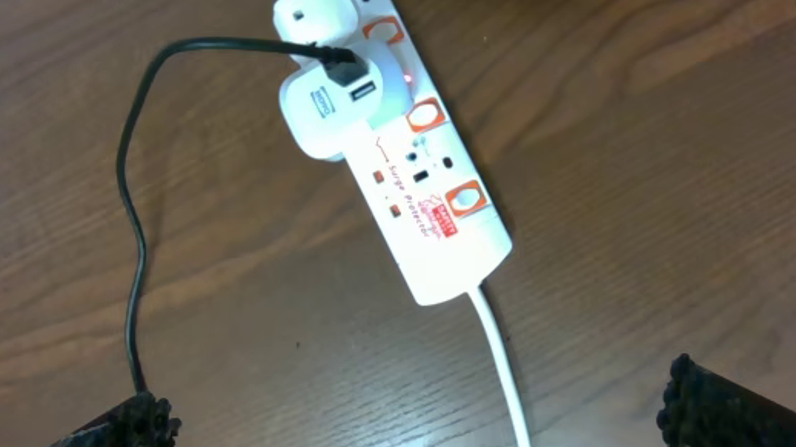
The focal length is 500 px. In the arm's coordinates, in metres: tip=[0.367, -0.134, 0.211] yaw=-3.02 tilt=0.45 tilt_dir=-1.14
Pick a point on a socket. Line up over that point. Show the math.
Socket: at (417, 163)
Spot straight below the gripper: (447, 297)
Error right in the image ~ -0.018 m
Error up in the image ~ 0.078 m
Image right, in the arm's axes = (cos(yaw), sin(yaw)) = (cos(-3.02), sin(-3.02)) = (-0.993, -0.121)
Image up, in the arm's axes = (-sin(yaw), cos(yaw)) = (0.121, -0.993)
Move = error right * image right + error up * image up = -0.018 * (-0.993, -0.121) + 0.078 * (0.121, -0.993) = (0.027, -0.075) m
New position = tip + move = (0.367, -0.134) + (0.027, -0.075) = (0.394, -0.209) m
Distance to move = sqrt(0.027**2 + (-0.075)**2) = 0.080 m
Lined up to begin with (within 0.02 m)? 0.080 >= 0.02, so no
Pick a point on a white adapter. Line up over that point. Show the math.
White adapter: at (318, 109)
Spot straight below the gripper: (447, 297)
Error right in the image ~ -0.066 m
Error up in the image ~ 0.101 m
Image right, in the arm's axes = (cos(yaw), sin(yaw)) = (cos(-3.02), sin(-3.02)) = (-0.993, -0.121)
Image up, in the arm's axes = (-sin(yaw), cos(yaw)) = (0.121, -0.993)
Move = error right * image right + error up * image up = -0.066 * (-0.993, -0.121) + 0.101 * (0.121, -0.993) = (0.078, -0.092) m
New position = tip + move = (0.367, -0.134) + (0.078, -0.092) = (0.445, -0.226) m
Distance to move = sqrt(0.078**2 + (-0.092)**2) = 0.121 m
Lined up to begin with (within 0.02 m)? 0.121 >= 0.02, so no
